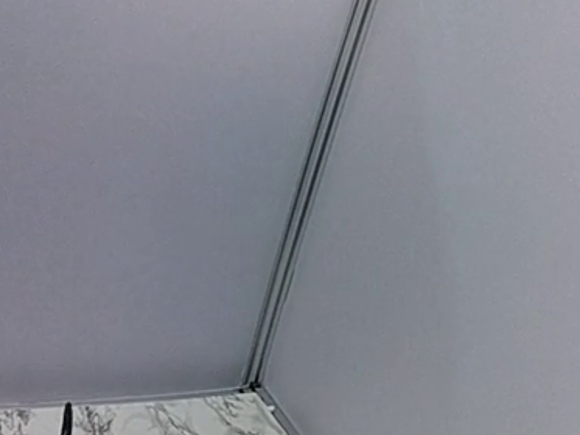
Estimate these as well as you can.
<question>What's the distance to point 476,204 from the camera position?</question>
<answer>0.693 m</answer>
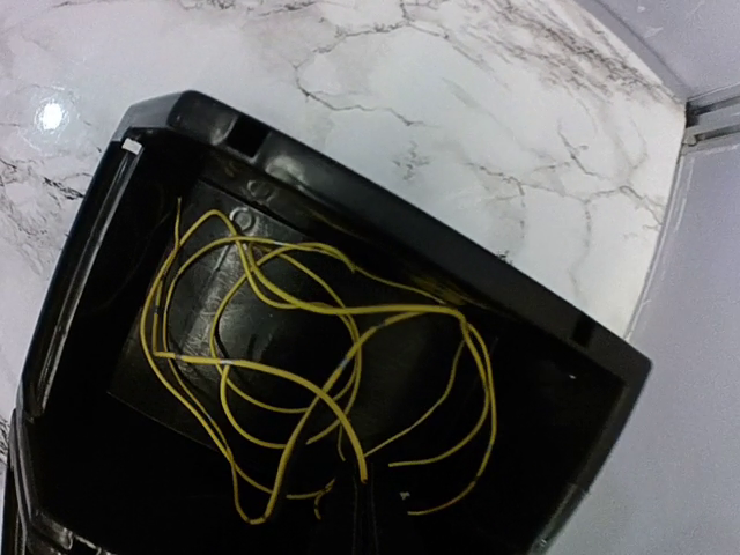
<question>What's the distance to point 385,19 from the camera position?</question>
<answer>0.154 m</answer>
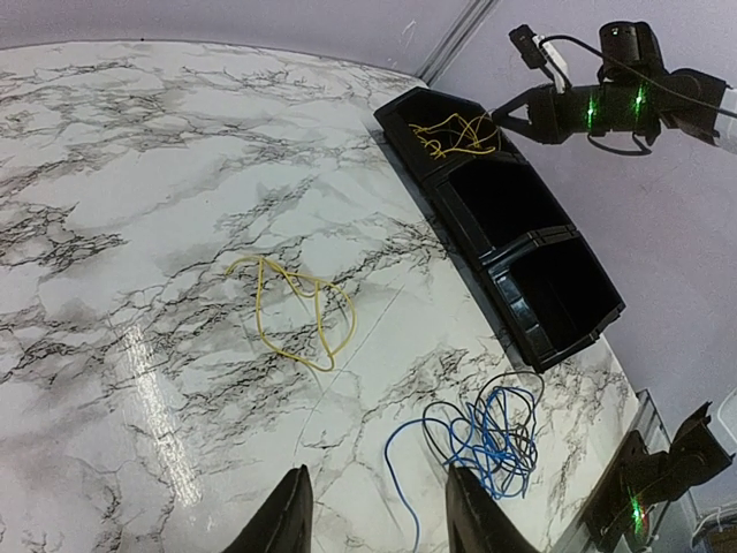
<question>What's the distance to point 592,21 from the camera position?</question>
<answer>0.467 m</answer>
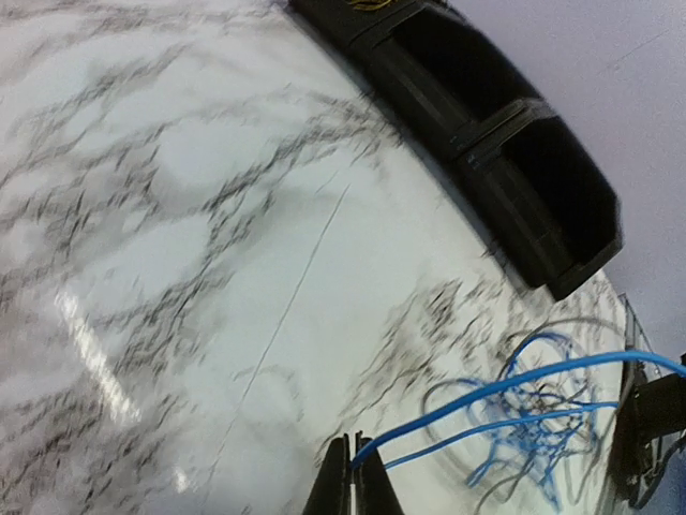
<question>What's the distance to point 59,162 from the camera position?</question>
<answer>0.113 m</answer>
